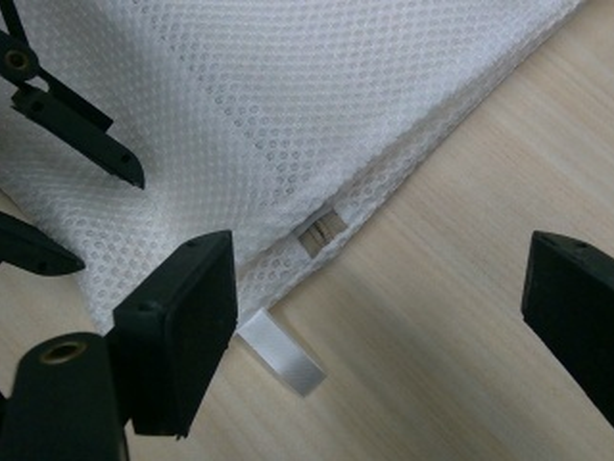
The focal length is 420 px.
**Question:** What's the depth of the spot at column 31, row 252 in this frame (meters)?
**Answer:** approx. 0.138 m

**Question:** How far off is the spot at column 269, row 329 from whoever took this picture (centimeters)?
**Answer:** approx. 14.3 cm

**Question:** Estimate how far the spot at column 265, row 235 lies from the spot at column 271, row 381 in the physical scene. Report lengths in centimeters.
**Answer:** approx. 4.9 cm

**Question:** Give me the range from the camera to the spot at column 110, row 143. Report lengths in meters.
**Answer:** approx. 0.147 m

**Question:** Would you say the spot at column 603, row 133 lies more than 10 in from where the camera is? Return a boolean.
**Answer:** false

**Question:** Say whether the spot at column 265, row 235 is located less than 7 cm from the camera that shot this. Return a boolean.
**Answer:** false

